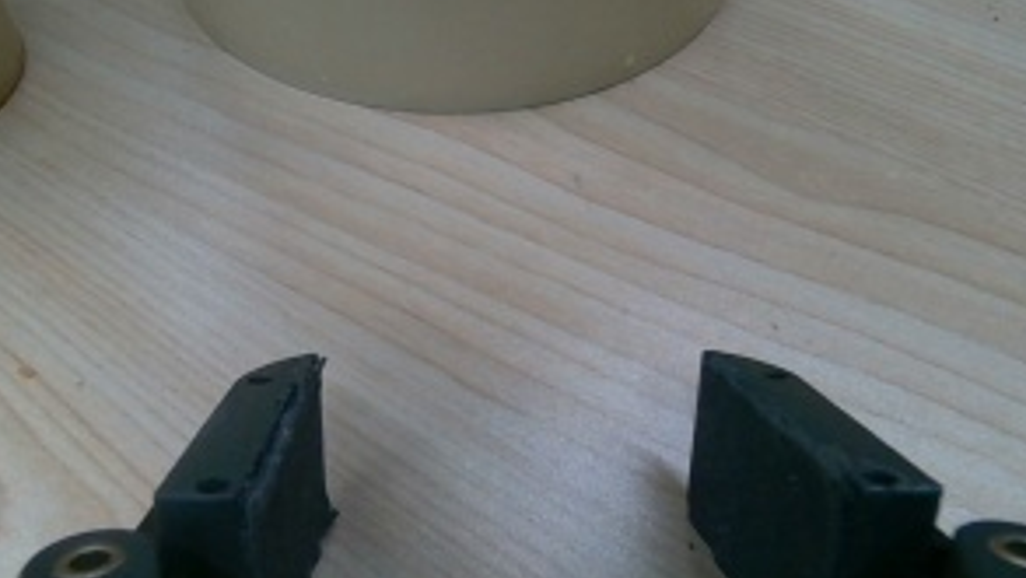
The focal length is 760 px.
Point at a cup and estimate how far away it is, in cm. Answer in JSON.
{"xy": [400, 22], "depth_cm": 13.5}
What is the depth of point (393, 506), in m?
0.11
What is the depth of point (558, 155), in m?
0.14
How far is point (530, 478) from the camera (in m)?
0.11
